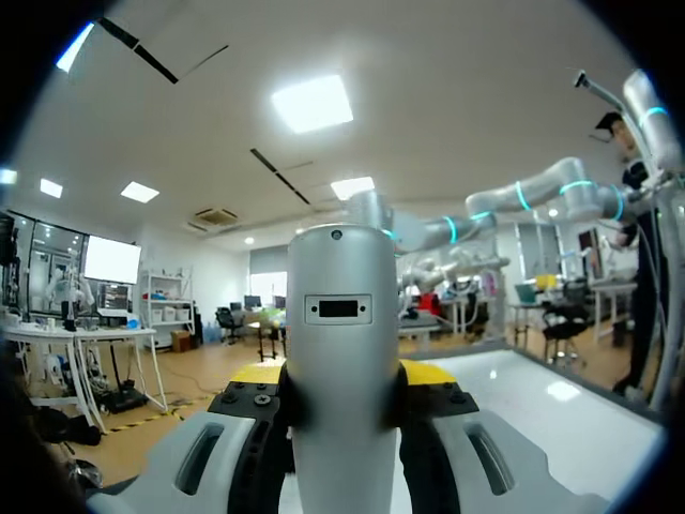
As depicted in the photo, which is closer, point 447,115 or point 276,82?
point 276,82

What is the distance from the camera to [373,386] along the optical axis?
0.08 metres

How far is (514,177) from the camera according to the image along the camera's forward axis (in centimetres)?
279.2

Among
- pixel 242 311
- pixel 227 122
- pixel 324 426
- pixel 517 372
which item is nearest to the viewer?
pixel 324 426

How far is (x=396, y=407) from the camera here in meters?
0.08

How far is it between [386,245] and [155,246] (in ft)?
17.03

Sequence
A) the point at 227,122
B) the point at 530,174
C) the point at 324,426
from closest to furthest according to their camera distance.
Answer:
the point at 324,426 < the point at 227,122 < the point at 530,174

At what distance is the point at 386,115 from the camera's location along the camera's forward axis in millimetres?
1877

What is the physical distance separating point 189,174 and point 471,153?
373.7cm

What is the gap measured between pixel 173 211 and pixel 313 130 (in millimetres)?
3072

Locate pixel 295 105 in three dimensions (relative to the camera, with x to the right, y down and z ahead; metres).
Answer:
(-0.443, -1.362, 1.550)

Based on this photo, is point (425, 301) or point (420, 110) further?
point (425, 301)

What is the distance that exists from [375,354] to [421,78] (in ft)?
7.13

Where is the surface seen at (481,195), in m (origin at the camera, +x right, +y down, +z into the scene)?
(0.484, -0.253, 0.696)

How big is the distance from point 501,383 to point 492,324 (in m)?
1.98

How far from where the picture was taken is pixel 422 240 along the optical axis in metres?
0.57

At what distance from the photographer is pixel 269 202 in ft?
11.76

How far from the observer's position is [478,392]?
35.3 centimetres

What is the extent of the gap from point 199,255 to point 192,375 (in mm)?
3231

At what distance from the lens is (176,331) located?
3331mm

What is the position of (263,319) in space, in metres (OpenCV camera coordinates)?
(-0.881, 0.572, 2.219)

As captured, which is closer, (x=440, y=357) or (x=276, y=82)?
(x=440, y=357)

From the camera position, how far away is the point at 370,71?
4.384 ft
